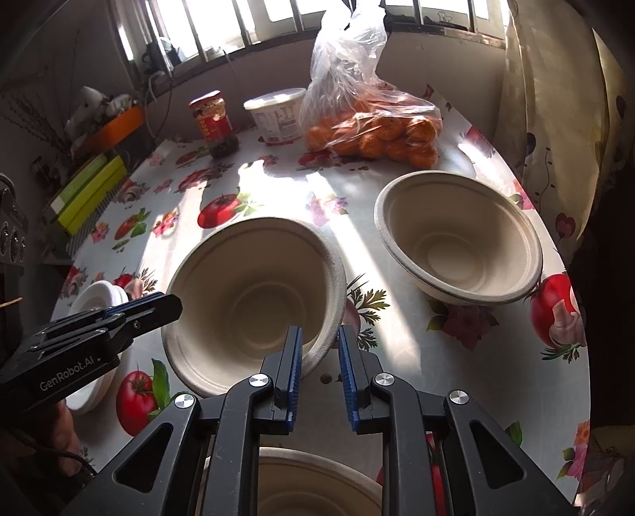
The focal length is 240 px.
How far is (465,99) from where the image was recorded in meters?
0.400

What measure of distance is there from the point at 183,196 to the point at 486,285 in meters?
0.438

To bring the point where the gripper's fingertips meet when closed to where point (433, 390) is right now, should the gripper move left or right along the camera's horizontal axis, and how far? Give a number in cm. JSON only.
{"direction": "right", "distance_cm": 7.5}

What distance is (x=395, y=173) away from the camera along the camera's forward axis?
28.0 cm

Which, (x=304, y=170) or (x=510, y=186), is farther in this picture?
(x=304, y=170)

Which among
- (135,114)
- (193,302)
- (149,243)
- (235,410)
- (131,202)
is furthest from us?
(135,114)

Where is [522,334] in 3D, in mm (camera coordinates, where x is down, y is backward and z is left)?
(50, -133, -157)

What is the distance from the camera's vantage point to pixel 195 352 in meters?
0.147

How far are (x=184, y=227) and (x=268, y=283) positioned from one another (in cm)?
19.0

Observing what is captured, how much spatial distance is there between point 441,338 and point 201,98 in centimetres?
51.5

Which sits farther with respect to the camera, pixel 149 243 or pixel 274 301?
pixel 149 243

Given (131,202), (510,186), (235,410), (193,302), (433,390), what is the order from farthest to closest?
(131,202) > (510,186) > (193,302) > (433,390) > (235,410)

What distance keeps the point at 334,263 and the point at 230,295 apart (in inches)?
3.86

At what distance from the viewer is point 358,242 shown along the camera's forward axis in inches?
8.66

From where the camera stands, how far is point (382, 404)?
7.0cm

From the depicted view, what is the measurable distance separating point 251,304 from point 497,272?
0.204m

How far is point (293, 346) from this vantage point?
101 millimetres

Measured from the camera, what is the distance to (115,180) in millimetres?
503

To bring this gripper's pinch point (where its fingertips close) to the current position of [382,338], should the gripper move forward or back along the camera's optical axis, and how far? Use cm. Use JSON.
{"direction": "forward", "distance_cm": 3.3}

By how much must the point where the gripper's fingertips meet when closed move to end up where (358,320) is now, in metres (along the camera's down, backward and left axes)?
(0.001, -0.045, -0.030)

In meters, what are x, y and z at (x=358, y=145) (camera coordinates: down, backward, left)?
(-0.169, -0.298, -0.057)

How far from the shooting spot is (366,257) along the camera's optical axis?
208 millimetres

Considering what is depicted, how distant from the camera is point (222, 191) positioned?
1.093ft

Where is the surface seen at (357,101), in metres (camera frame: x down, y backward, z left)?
(-0.240, -0.286, -0.058)

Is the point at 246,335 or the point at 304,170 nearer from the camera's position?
the point at 246,335

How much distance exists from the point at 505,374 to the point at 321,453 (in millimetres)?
136

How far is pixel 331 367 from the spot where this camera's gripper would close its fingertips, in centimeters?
4.2
